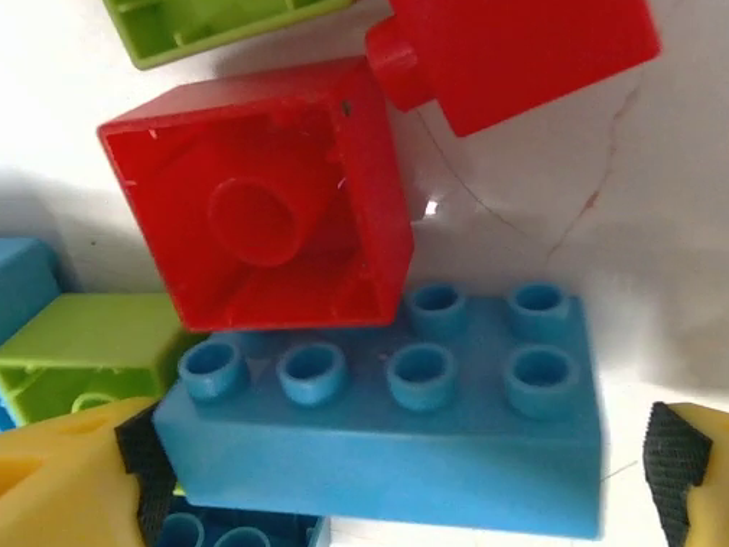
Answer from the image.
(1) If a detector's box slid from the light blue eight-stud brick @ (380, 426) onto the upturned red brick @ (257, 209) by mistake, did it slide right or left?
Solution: left
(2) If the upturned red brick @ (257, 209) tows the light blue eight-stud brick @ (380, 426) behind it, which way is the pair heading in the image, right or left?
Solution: left
